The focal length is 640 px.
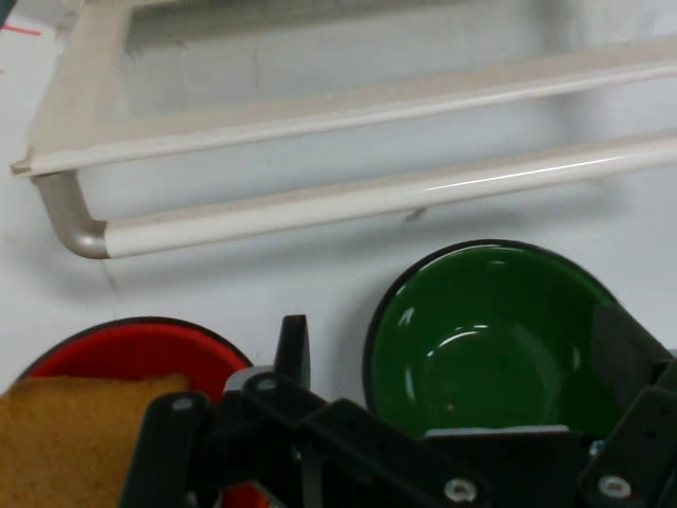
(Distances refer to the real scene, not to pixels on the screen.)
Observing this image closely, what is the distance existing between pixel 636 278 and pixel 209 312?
295 millimetres

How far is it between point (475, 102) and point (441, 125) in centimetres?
20.8

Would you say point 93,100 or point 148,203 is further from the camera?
point 148,203

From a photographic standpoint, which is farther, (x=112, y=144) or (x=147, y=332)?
(x=147, y=332)

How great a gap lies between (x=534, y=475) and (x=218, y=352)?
26.6 centimetres

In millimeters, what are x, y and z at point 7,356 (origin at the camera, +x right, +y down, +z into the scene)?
(-215, 67, 420)

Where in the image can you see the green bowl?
[492, 339]

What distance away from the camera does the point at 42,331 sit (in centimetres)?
42.7

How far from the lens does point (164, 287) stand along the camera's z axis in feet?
1.45

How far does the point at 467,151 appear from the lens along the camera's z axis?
491 millimetres

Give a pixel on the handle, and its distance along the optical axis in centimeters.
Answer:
(369,196), 32.0 centimeters

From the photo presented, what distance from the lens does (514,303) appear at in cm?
39.4

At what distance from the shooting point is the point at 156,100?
504 millimetres

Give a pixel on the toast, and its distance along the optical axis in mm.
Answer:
[73, 438], 330 mm

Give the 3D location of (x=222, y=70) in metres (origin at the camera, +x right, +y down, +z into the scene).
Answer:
(-0.093, -0.147, 0.515)

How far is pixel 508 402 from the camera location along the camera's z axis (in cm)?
39.5

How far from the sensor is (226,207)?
0.32 meters

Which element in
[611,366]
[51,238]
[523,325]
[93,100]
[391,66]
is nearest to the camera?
[611,366]

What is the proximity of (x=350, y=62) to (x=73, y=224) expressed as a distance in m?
0.29

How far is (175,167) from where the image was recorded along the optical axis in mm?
482

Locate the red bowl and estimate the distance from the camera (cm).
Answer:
(136, 343), 35.9 cm
